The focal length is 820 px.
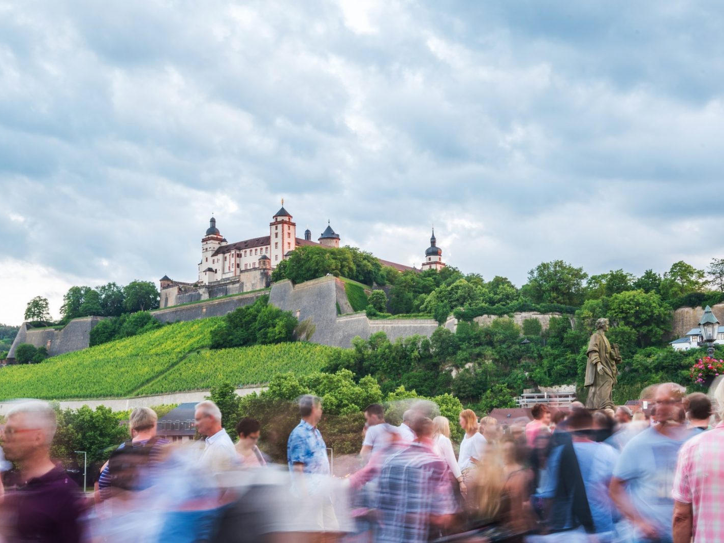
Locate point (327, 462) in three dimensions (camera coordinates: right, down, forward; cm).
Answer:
(-26, 141, 606)

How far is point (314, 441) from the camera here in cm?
604

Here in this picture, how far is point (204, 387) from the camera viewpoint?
165 ft

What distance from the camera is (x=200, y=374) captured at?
52970 mm

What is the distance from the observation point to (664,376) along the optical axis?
129 ft

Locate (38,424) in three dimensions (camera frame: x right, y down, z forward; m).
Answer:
(-1.42, 0.67, 3.55)

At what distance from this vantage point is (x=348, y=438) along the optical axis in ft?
82.5

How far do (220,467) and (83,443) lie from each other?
37453 mm

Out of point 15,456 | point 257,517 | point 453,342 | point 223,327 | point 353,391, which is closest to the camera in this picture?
point 257,517

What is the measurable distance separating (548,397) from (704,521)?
3528 cm

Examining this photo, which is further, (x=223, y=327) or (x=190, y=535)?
(x=223, y=327)

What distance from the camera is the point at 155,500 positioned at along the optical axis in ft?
11.1

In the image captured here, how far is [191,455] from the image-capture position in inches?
159

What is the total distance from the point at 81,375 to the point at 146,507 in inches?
2389

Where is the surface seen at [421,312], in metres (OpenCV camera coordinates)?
(3.97, 2.74, 55.05)

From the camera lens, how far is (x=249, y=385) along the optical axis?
160ft

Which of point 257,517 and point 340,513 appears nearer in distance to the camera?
point 257,517

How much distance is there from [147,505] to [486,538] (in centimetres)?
171

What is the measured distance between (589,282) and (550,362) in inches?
452

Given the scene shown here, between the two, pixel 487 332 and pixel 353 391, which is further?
pixel 487 332

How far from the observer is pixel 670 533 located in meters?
4.64

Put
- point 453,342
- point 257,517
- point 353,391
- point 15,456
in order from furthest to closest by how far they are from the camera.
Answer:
1. point 453,342
2. point 353,391
3. point 15,456
4. point 257,517

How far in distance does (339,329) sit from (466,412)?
4644cm
